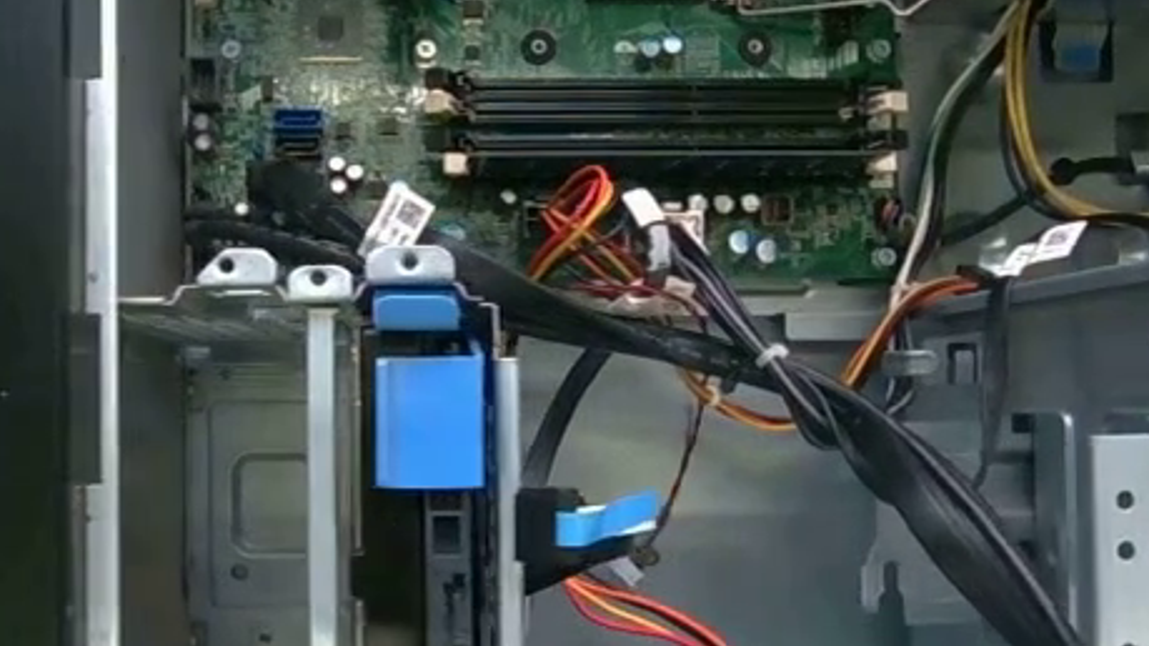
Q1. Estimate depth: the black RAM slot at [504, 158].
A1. 12.2 inches, roughly.

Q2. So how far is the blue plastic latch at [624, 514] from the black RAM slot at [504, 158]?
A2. approx 6.1 inches

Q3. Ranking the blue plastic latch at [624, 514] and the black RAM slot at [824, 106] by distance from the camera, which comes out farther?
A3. My answer is the black RAM slot.

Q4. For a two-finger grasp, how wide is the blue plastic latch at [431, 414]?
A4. Around 0.9 inches, I'd say.

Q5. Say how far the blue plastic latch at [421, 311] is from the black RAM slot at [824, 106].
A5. Roughly 8.2 inches.

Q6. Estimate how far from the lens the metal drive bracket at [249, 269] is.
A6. I'd estimate 7.6 inches.

